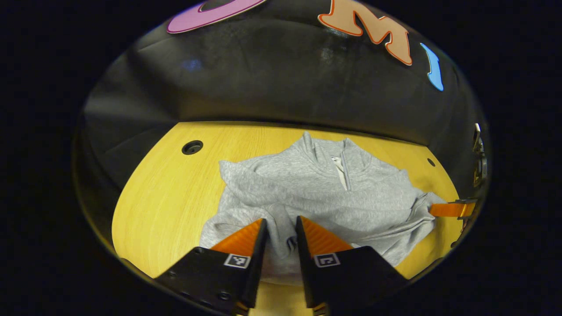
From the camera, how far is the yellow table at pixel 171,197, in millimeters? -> Approx. 169 millimetres.
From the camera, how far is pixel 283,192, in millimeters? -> Approx. 179 millimetres.
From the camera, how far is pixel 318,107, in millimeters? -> Approx. 316 millimetres.
